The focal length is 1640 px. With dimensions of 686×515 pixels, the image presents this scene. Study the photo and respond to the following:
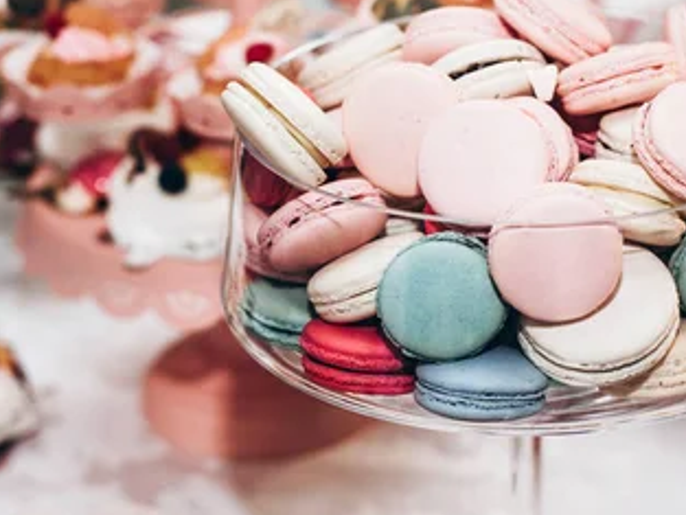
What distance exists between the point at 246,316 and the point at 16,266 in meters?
0.72

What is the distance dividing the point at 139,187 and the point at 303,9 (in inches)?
7.9

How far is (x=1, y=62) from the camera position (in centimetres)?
135

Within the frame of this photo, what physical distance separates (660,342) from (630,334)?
2 cm

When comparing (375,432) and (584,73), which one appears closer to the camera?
(584,73)

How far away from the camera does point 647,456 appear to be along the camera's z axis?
126 cm

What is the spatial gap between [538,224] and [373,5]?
0.45 meters

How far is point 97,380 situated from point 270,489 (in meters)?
0.23

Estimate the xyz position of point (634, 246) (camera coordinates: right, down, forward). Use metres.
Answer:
(0.14, -0.01, 0.81)

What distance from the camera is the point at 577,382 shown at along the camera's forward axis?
80cm

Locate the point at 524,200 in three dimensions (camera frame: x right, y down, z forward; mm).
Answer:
(87, -27, 786)

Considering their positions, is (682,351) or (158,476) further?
(158,476)

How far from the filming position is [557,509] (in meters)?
1.21

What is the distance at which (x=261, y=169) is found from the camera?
2.90 feet

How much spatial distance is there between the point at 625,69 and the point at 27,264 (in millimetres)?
594

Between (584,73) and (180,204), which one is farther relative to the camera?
(180,204)

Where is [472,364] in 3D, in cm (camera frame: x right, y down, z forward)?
(6, 5, 81)

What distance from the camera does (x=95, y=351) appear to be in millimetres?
1441

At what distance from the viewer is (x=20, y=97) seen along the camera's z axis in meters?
1.30

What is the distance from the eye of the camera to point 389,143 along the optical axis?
853 mm

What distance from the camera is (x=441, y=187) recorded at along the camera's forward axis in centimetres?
82
